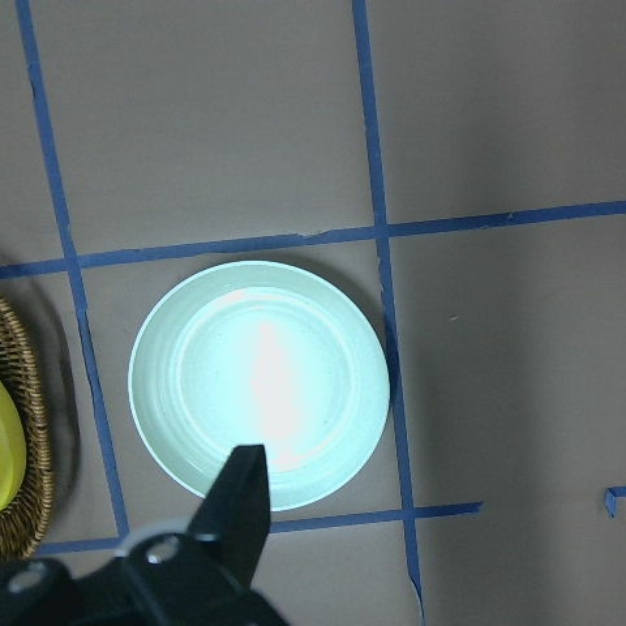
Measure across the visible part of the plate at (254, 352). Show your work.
True size ≈ 19.8 cm
Opposite edges: (130, 358), (388, 407)
Size in the image = √((388 - 130)² + (407 - 358)²) = 263 px
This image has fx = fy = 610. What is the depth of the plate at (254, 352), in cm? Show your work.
Distance from the camera = focal length · true size / size in the image = 610 · 19.8 / 263 = 45.9 cm
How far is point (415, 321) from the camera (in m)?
0.480
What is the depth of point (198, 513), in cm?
11.3
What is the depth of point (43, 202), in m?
0.454
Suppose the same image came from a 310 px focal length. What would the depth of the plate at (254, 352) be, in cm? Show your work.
Distance from the camera = focal length · true size / size in the image = 310 · 19.8 / 263 = 23.3 cm
